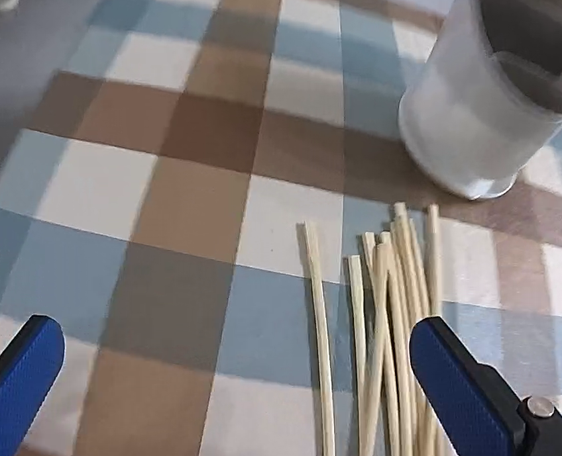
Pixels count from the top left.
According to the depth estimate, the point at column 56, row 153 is 23.8 cm from the camera.
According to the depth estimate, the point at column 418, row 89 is 27.7 cm from the camera.
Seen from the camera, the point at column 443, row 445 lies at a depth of 20.4 cm.
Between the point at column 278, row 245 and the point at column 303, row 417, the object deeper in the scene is the point at column 278, row 245.
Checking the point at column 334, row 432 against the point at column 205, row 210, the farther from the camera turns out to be the point at column 205, row 210.
